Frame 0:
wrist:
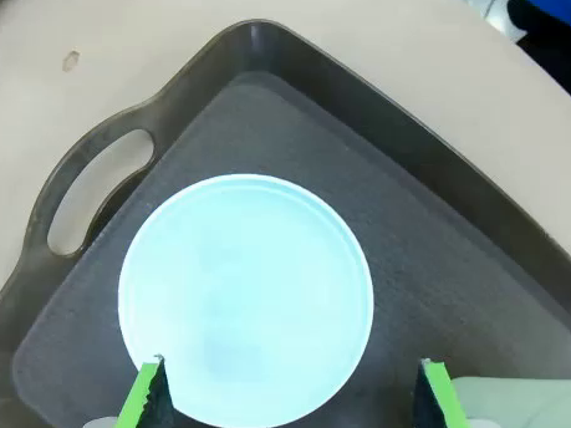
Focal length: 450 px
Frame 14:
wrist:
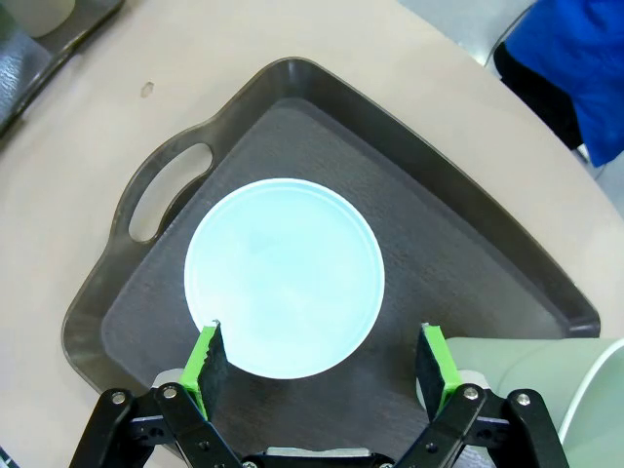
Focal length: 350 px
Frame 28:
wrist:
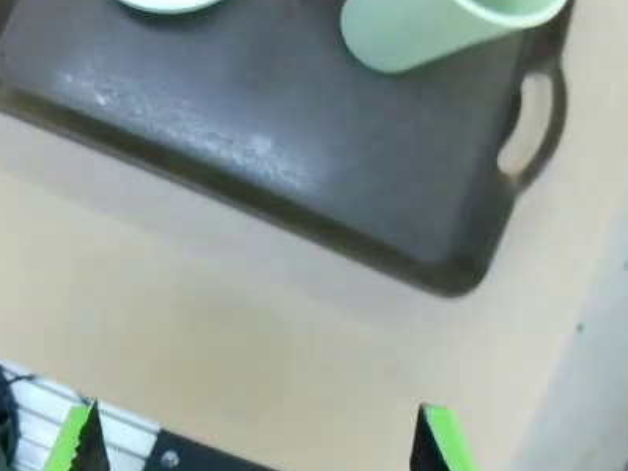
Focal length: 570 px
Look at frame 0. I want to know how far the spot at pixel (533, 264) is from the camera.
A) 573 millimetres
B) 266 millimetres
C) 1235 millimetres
B) 266 millimetres
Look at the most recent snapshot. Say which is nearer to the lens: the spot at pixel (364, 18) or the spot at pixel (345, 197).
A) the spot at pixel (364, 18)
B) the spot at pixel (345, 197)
A) the spot at pixel (364, 18)
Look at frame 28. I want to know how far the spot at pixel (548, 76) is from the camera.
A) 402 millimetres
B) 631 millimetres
A) 402 millimetres
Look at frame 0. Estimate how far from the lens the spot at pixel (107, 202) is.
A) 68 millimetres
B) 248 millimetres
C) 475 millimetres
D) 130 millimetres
B) 248 millimetres
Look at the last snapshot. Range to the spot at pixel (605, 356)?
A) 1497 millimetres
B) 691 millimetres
A) 1497 millimetres
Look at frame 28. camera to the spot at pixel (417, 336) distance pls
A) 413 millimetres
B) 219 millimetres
A) 413 millimetres
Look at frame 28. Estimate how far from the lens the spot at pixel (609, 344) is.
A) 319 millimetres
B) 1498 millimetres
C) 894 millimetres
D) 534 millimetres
B) 1498 millimetres
